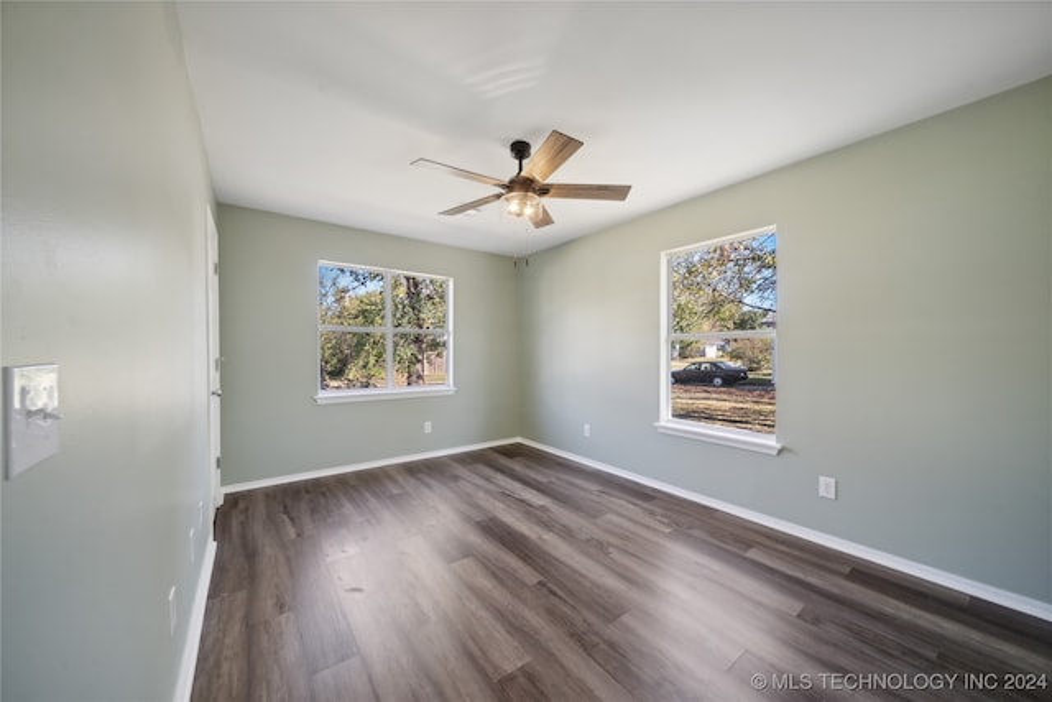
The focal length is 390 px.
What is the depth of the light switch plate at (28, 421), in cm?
50.1
